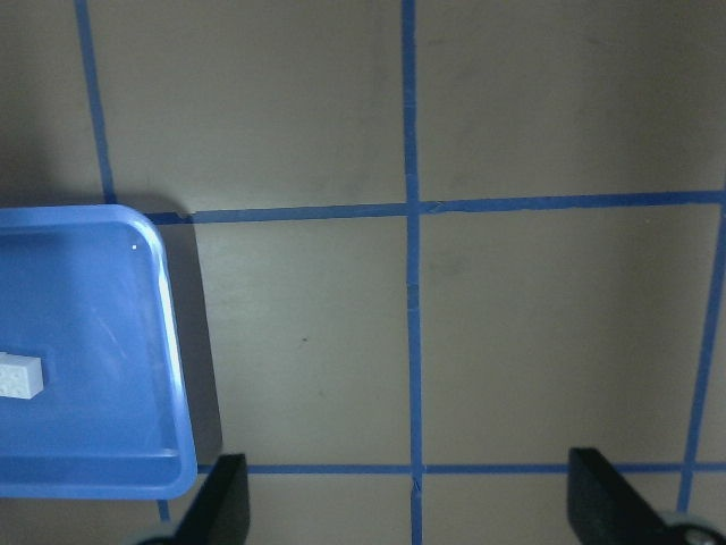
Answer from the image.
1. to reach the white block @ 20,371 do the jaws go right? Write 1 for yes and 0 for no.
0
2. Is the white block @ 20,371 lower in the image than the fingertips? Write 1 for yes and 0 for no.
0
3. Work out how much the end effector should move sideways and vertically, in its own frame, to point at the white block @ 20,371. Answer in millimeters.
311 millimeters to the left and 60 millimeters down
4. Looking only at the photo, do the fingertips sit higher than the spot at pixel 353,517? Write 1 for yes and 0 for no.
1
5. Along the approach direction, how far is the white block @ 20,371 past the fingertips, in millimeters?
approximately 288 millimeters
